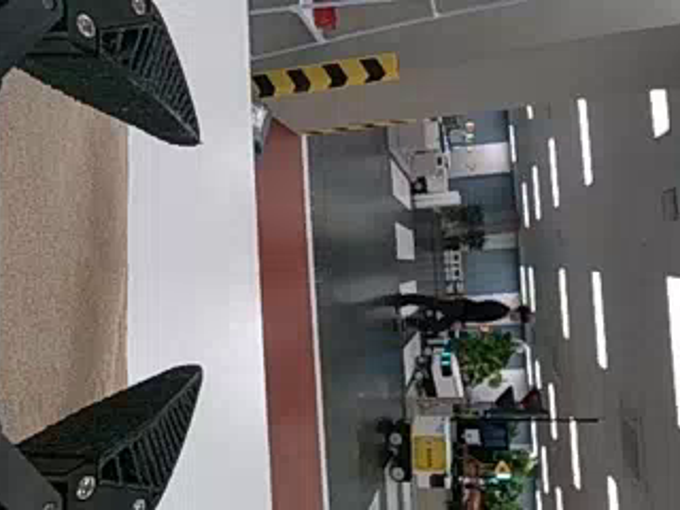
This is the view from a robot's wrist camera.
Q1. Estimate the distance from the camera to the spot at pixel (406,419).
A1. approx. 6.29m

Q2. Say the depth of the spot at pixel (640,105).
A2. approx. 4.00m

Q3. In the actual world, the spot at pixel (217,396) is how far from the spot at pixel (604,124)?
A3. approx. 5.81m

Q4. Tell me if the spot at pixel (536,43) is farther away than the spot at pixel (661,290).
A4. no

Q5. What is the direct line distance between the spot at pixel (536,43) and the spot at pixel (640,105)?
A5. approx. 2.81m

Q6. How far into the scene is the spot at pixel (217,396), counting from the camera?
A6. approx. 0.53m

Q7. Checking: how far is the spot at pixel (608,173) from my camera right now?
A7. approx. 5.09m

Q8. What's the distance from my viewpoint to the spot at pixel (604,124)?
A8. approx. 5.07m

